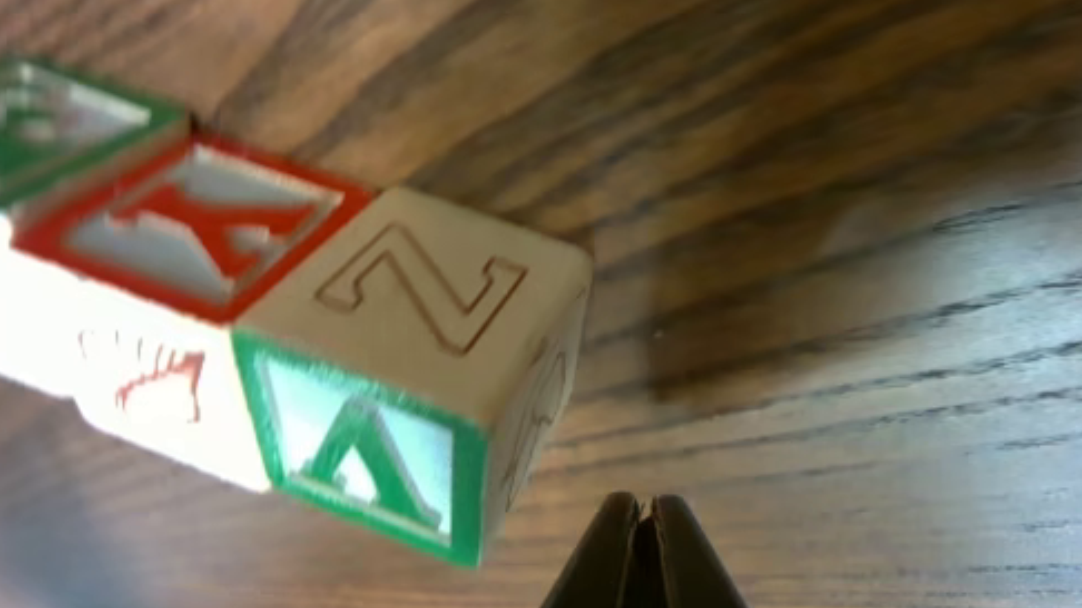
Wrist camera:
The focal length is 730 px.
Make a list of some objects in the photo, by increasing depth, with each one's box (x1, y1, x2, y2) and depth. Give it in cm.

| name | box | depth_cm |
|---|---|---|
| wooden alphabet block | [234, 189, 592, 566] | 7.5 |
| wooden alphabet block | [16, 136, 370, 490] | 8.5 |

